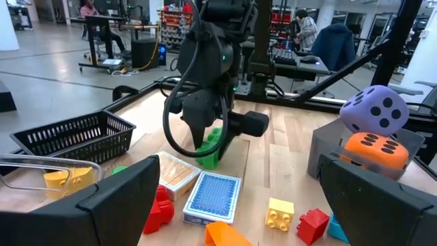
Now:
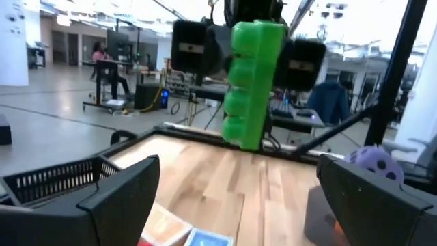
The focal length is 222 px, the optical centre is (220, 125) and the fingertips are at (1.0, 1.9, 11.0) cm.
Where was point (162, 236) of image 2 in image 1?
[173, 179]
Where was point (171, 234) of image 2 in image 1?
[181, 178]
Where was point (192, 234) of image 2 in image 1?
[201, 177]
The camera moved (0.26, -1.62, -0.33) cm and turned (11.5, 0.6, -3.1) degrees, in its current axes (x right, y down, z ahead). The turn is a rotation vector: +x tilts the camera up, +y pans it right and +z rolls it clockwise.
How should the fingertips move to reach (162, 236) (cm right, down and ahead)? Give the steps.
Match in image 1: (173, 179)
Lens distortion: small
Without the rotation = (173, 179) rotated by (-11.5, -0.6, 3.1) degrees = (163, 227)
Shift in y = 227 − 236 = -9 px, too small to triangulate
Estimated depth ≈ 31.5 cm
Right of the camera ≈ -8.4 cm
Down from the camera ≈ 15.9 cm
Offset = (right, down, depth) − fingertips = (-8.4, 15.9, 31.5) − (1.0, 1.9, 11.0) = (-9.4, 14.0, 20.5) cm
If I closed now, would that point be between the fingertips? no
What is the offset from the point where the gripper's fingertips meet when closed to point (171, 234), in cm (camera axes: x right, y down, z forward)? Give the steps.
Match in image 1: (181, 178)
Lens distortion: small
Without the rotation = (181, 178) rotated by (-11.5, -0.6, 3.1) degrees = (171, 226)
Shift in y = 226 − 234 = -8 px, too small to triangulate
Estimated depth ≈ 32.0 cm
Right of the camera ≈ -7.2 cm
Down from the camera ≈ 15.9 cm
Offset = (right, down, depth) − fingertips = (-7.2, 15.9, 32.0) − (1.0, 1.9, 11.0) = (-8.2, 14.0, 21.0) cm
If I closed now, would that point be between the fingertips? no
